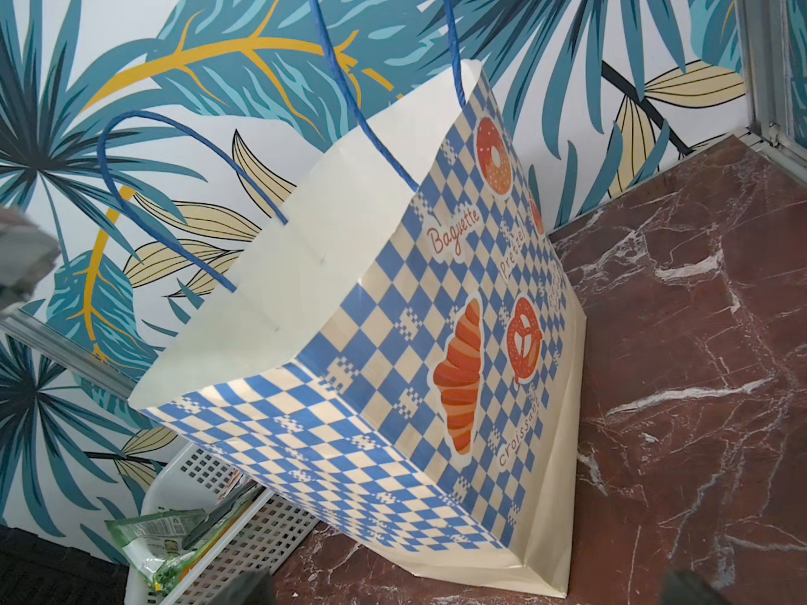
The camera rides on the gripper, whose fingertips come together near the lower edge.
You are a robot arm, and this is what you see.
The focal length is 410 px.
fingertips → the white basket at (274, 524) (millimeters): 442
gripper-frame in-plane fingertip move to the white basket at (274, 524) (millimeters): left 217, then down 275
